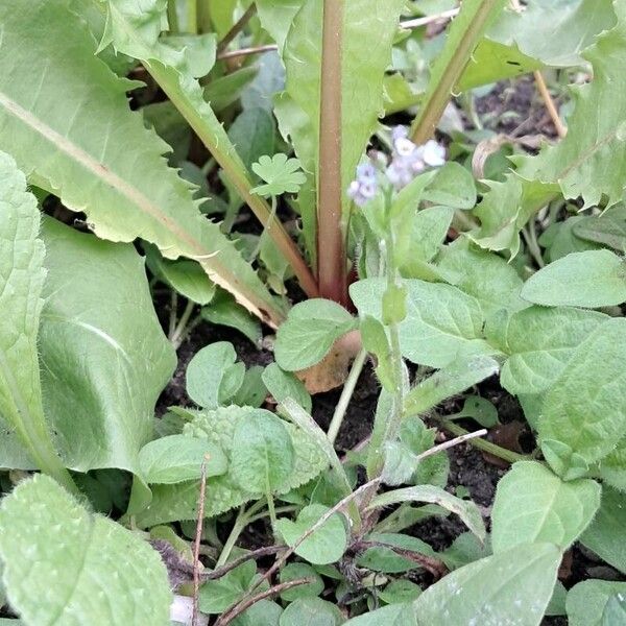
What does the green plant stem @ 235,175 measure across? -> The green plant stem @ 235,175: about 5 millimetres.
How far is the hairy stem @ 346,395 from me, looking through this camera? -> I'd say 353 millimetres.
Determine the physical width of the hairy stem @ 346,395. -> Close to 3 millimetres.
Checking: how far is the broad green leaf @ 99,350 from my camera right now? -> It's about 332 millimetres away.
